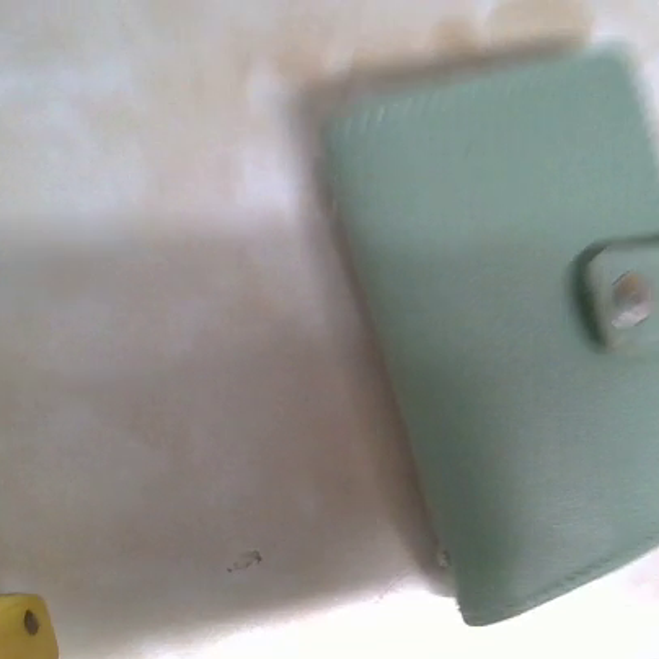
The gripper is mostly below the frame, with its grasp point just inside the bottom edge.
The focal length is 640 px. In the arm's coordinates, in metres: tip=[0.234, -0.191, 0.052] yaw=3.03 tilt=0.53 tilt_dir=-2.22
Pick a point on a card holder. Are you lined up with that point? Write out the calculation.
Card holder: at (537, 343)
Spot straight below the gripper: (311, 558)
Offset right in the image: about 0.041 m
Offset up in the image: about 0.045 m
Image right, in the arm's axes = (cos(yaw), sin(yaw)) = (cos(3.03), sin(3.03)) = (-0.994, 0.111)
Image up, in the arm's axes = (-sin(yaw), cos(yaw)) = (-0.111, -0.994)
Move = offset right * image right + offset up * image up = 0.041 * (-0.994, 0.111) + 0.045 * (-0.111, -0.994) = (-0.046, -0.040) m
New position = tip + move = (0.234, -0.191) + (-0.046, -0.040) = (0.188, -0.231) m
Distance to move = sqrt((-0.046)^2 + (-0.040)^2) = 0.061 m
Lined up (within 0.02 m)? 0.061 >= 0.02, so no
